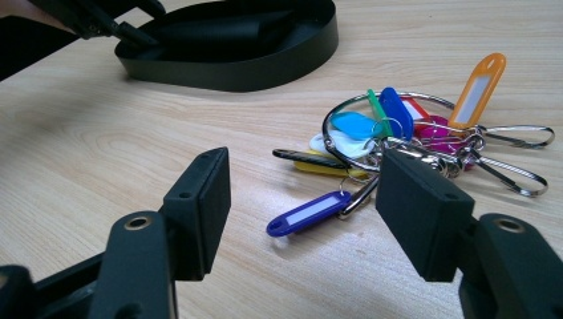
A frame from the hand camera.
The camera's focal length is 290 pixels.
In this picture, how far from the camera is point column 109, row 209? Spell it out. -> Two hundred one millimetres
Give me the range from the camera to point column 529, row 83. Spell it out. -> One hundred ninety-one millimetres
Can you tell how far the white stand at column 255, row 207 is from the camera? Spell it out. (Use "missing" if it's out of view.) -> missing
